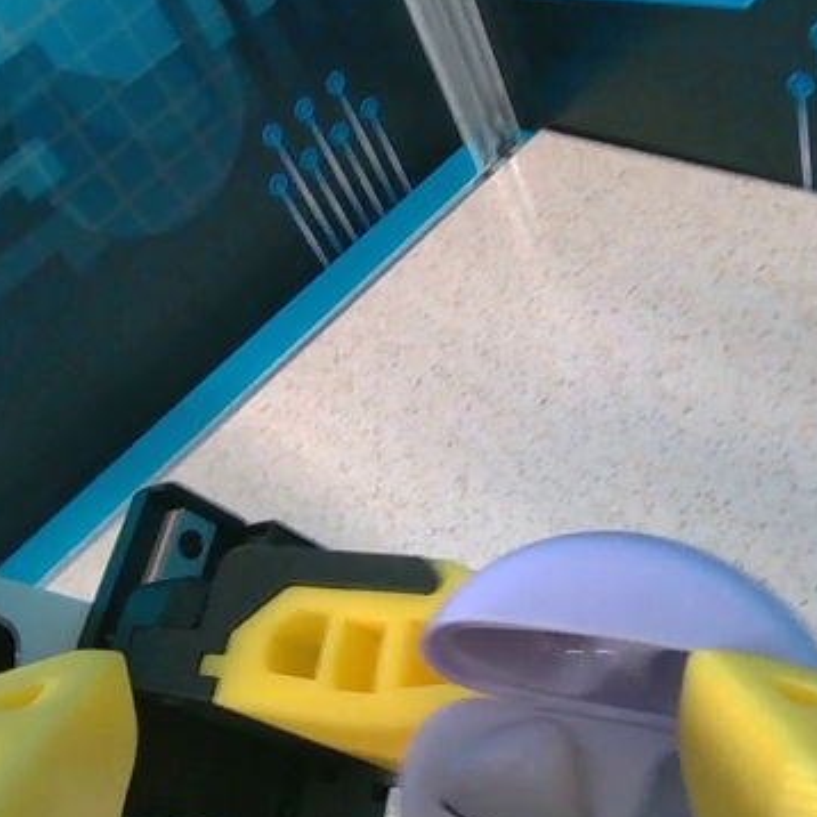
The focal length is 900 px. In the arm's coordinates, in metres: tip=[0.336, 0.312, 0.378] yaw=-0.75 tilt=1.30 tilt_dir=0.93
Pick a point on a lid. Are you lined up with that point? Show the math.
Lid: pixel (594, 619)
Where the gripper would land, going straight down: (453, 755)
Gap right in the image ≈ 0.020 m
Gap up in the image ≈ 0.008 m
Image right, in the arm's axes = (cos(yaw), sin(yaw)) = (cos(-0.75), sin(-0.75)) = (0.732, -0.682)
Image up, in the arm's axes = (-sin(yaw), cos(yaw)) = (0.682, 0.732)
Move = gap right · image right + gap up · image up = 0.020 · (0.732, -0.682) + 0.008 · (0.682, 0.732) = (0.020, -0.008) m
New position = tip + move = (0.336, 0.312) + (0.020, -0.008) = (0.356, 0.304) m
Distance to move = √(0.020² + (-0.008)²) = 0.022 m
Lined up (within 0.02 m)? 0.022 ≥ 0.02, so no
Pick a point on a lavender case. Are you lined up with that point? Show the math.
Lavender case: pixel (542, 783)
Where the gripper would land, going straight down: (453, 755)
Gap right in the image ≈ 0.009 m
Gap up in the image ≈ -0.002 m
Image right, in the arm's axes = (cos(yaw), sin(yaw)) = (cos(-0.75), sin(-0.75)) = (0.732, -0.682)
Image up, in the arm's axes = (-sin(yaw), cos(yaw)) = (0.682, 0.732)
Move = gap right · image right + gap up · image up = 0.009 · (0.732, -0.682) + (-0.002) · (0.682, 0.732) = (0.005, -0.008) m
New position = tip + move = (0.336, 0.312) + (0.005, -0.008) = (0.341, 0.304) m
Distance to move = √(0.005² + (-0.008)²) = 0.009 m
Lined up (within 0.02 m)? 0.009 < 0.02, so yes
